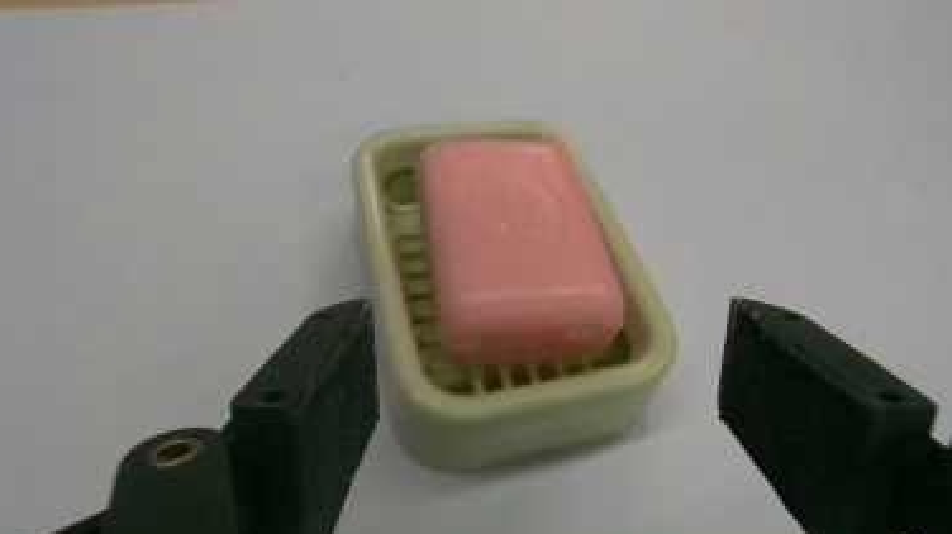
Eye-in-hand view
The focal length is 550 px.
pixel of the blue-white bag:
Blue-white bag not visible.
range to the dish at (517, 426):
0.150 m.
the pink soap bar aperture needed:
0.052 m.
